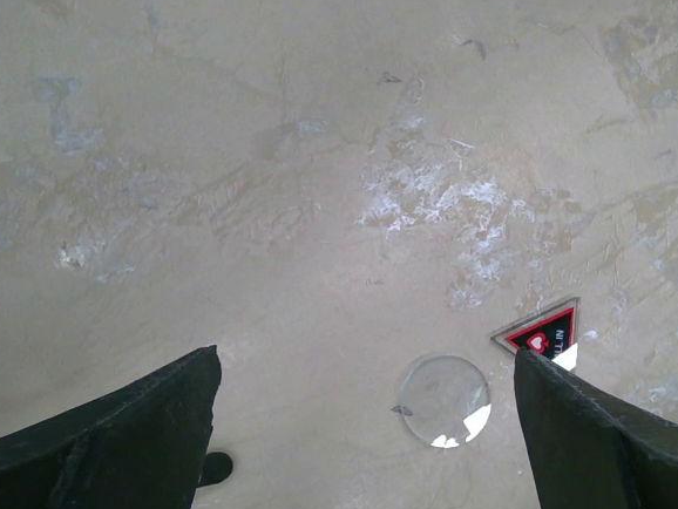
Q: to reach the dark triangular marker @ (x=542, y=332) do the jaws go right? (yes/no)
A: yes
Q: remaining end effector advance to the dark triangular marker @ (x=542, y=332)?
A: Close to 128 mm.
